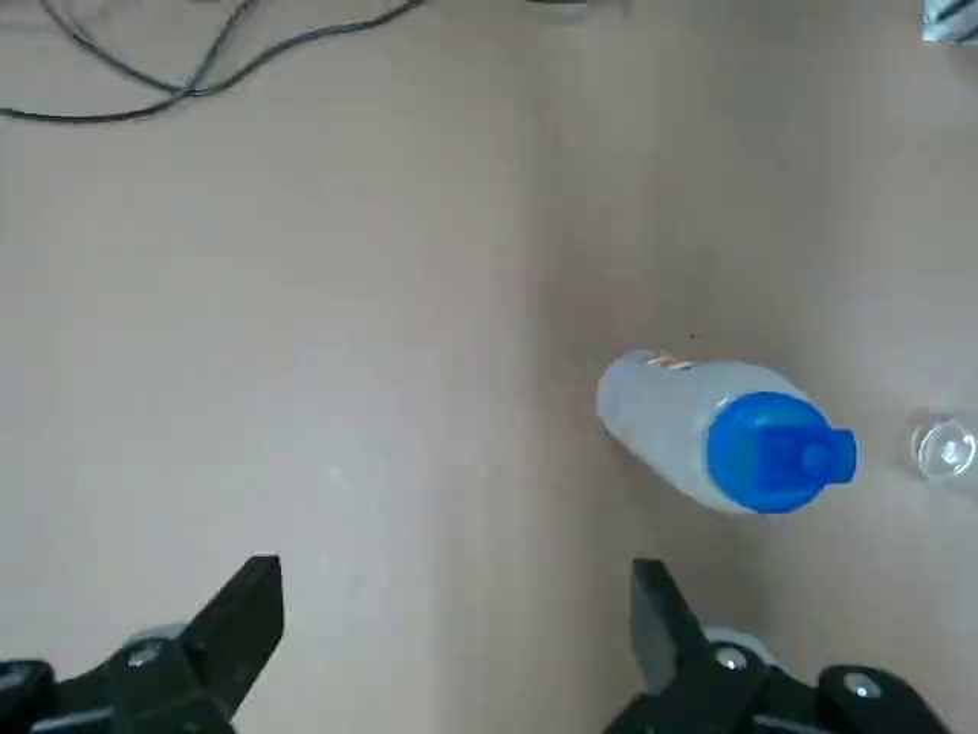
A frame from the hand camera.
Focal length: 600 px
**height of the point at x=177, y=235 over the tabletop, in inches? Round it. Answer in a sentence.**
Its height is 0 in.

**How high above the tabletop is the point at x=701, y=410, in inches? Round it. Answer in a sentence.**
It's 8 in up.

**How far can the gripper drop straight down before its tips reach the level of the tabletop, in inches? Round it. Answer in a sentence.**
I'd estimate 15 in.

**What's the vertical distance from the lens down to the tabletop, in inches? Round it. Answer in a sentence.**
The camera is at 21 in.

